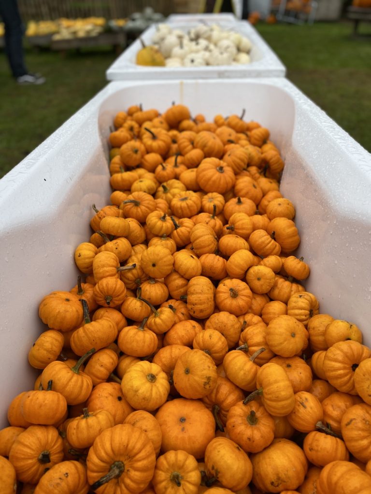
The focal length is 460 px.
The white styrofoam bin at x=252, y=68 appears at a camera distance of 1.9 m.
